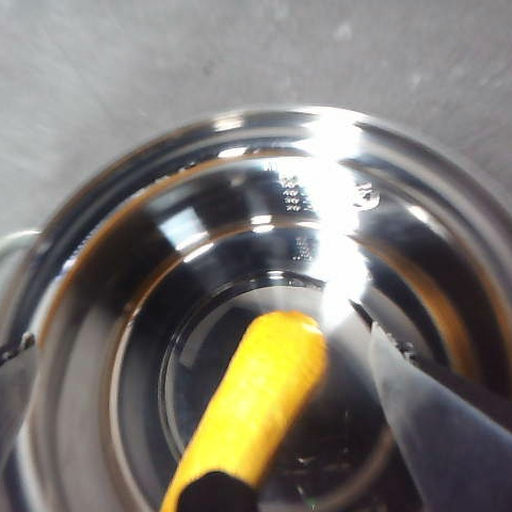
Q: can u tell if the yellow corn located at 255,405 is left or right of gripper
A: Right.
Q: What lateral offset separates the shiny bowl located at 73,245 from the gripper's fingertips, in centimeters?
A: Left: 6.7 cm.
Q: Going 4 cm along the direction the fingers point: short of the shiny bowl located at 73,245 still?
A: Yes.
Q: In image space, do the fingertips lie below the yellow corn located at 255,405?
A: No.
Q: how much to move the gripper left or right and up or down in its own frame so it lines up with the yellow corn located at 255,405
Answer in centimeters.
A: Right: 2.2 cm / down: 7.4 cm.
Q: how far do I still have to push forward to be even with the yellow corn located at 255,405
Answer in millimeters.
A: Around 68 mm.
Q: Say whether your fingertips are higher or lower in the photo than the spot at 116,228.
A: Lower.
